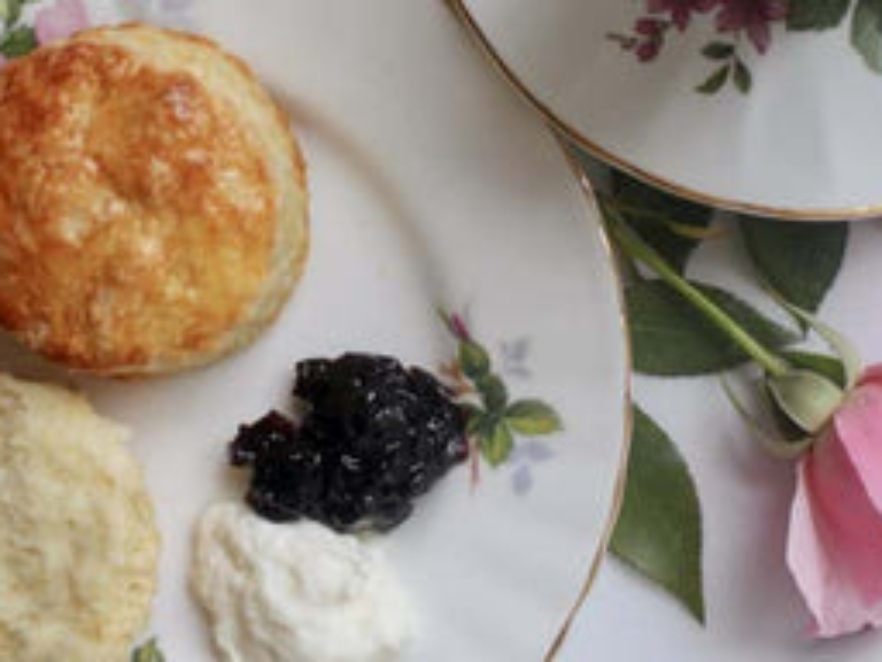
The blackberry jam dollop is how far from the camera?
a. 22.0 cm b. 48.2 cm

b. 48.2 cm

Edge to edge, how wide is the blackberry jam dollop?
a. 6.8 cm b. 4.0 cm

b. 4.0 cm

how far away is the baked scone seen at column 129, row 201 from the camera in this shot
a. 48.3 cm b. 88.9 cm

a. 48.3 cm

